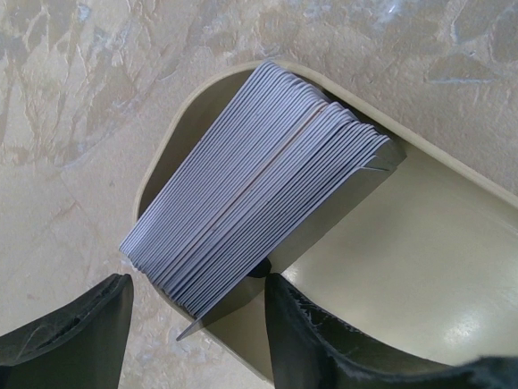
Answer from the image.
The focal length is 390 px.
Q: If you cut the photo in half but wanted to keep the part of the tan tray at (441, 268), which half would you keep, right or left?
A: right
Q: Would the tan tray at (441, 268) be cut away before the middle if you cropped the photo bit by bit from its right side?
A: yes
